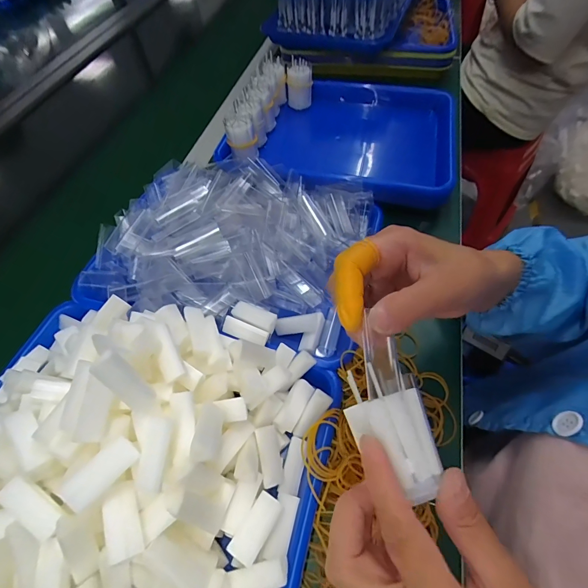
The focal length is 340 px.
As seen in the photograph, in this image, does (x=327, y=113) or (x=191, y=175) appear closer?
(x=191, y=175)

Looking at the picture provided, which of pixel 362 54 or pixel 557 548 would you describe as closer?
pixel 557 548

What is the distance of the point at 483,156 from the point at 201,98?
896mm

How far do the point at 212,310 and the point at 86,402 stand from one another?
0.144m

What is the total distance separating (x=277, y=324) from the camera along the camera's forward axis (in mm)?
366

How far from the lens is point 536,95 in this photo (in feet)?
2.823

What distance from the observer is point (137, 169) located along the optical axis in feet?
4.440

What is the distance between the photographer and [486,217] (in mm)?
1210

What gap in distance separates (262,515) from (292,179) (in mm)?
366

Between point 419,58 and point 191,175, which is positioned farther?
point 419,58

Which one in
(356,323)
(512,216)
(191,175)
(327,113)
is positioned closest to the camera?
(356,323)

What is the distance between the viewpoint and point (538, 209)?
57.74 inches

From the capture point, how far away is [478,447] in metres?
0.427

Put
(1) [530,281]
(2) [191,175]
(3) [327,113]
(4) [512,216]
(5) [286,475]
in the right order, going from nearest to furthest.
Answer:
(1) [530,281] < (5) [286,475] < (2) [191,175] < (3) [327,113] < (4) [512,216]

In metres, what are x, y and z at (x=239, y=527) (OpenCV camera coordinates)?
(-0.041, 0.175, 0.254)

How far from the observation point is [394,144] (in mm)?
573

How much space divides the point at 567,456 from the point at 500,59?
3.447 feet

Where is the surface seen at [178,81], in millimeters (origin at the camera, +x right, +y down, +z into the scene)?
(-352, -645, 1029)

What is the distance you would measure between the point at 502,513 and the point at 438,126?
1.814 feet

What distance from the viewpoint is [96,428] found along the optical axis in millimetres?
233

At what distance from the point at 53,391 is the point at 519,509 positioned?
1.208ft

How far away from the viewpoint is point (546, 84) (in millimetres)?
827

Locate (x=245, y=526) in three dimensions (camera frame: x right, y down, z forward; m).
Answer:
(-0.037, 0.174, 0.254)
